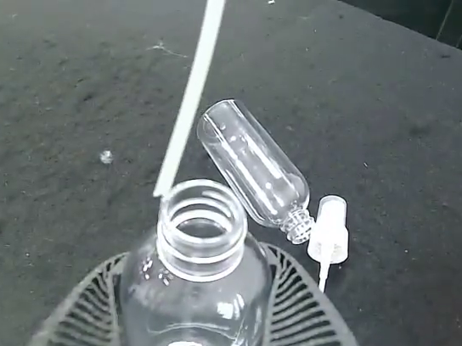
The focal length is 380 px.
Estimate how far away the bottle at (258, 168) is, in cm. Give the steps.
Real size: about 11.0 cm
Edges: (215, 105), (306, 239)
Apparent size = sqrt((306 - 215)^2 + (239 - 105)^2) = 162 px
Depth = focal length * real size / apparent size = 380 * 11.0 / 162 = 25.8 cm
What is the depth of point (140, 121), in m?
0.30
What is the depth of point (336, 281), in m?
0.23
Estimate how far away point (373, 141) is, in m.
0.29
